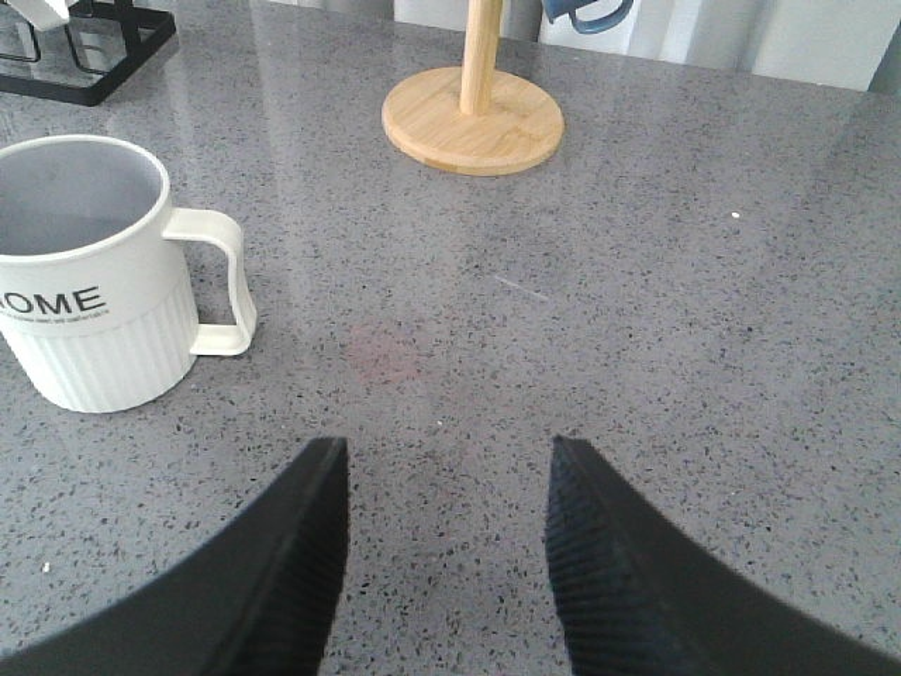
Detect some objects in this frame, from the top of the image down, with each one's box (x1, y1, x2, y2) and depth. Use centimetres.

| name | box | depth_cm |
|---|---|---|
| wooden mug holder | [382, 0, 565, 176] | 48.4 |
| black dish rack | [0, 0, 176, 106] | 54.0 |
| white mug | [0, 135, 256, 413] | 26.7 |

